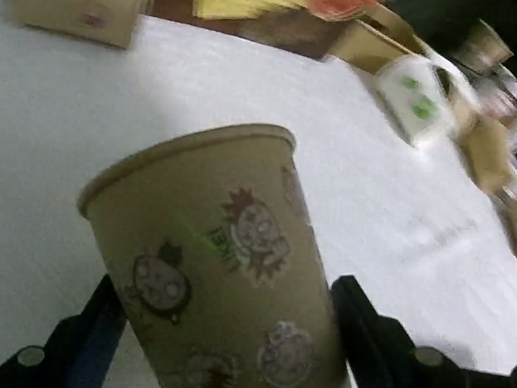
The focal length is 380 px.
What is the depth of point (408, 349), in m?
0.075
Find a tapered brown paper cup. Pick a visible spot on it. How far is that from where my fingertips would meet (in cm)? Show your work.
Where the fingertips would meet: pixel (225, 281), depth ≈ 13.1 cm
Tapered brown paper cup: pixel (216, 287), depth ≈ 8.0 cm
Forward = object depth − fingertip depth = 8.0 − 13.1 = -5.1 cm
Right of the fingertips ≈ -0.2 cm
Down from the fingertips ≈ -1.2 cm
Straight-line distance = √(forward² + right² + down²) = √((-5.1)² + (-0.2)² + (-1.2)²) = 5.2 cm
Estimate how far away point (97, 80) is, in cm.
21.7
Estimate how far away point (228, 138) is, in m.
0.086
